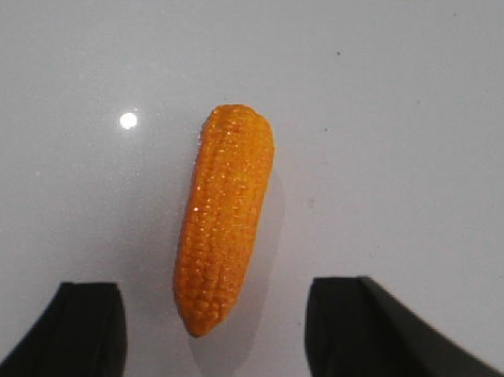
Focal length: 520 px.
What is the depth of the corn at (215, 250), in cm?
29.6
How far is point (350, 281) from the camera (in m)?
0.109
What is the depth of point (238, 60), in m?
0.377
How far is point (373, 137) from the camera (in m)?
0.346
